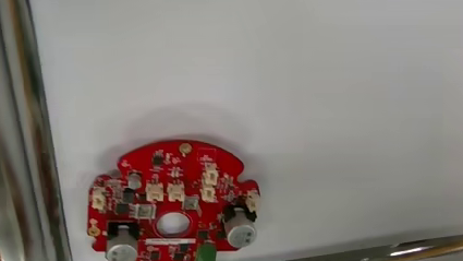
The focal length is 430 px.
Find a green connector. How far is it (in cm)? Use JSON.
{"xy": [205, 257], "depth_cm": 23.7}
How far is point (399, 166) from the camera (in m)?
0.26
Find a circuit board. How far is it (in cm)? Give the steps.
Pixel: (167, 206)
Edges: (89, 190), (253, 221)
Apparent size = √((253 − 89)² + (221 − 190)²) = 167 px
True size ≈ 8.6 cm
Depth = focal length × true size / apparent size = 430 × 8.6 / 167 = 22.1 cm
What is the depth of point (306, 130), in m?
0.24
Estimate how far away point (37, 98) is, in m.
0.20
